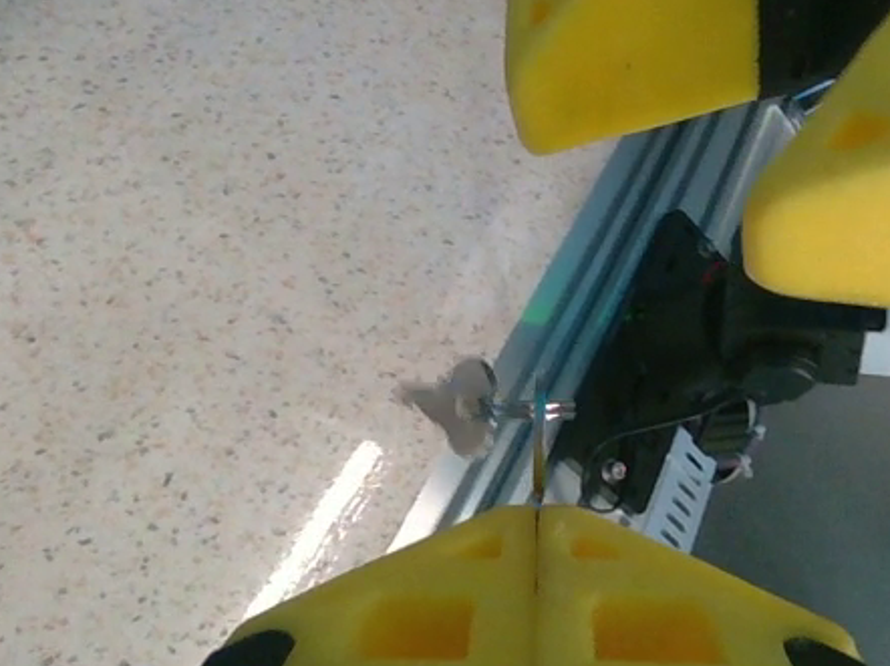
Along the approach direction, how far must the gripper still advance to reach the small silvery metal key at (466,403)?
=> roughly 25.2 cm
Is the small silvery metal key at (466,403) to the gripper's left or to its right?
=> left
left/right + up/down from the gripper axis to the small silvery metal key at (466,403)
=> 3.6 cm to the left, 17.2 cm down
